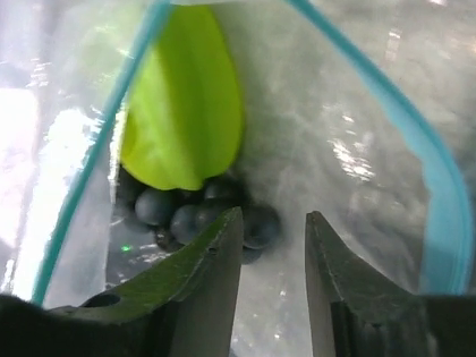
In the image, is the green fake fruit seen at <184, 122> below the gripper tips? No.
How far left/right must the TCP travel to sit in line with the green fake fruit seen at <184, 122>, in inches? My estimate is 1.4in to the left.
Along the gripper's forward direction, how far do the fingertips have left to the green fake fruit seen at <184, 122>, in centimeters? About 4.4cm, forward only.
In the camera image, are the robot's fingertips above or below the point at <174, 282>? In the camera image, the robot's fingertips are above the point at <174, 282>.
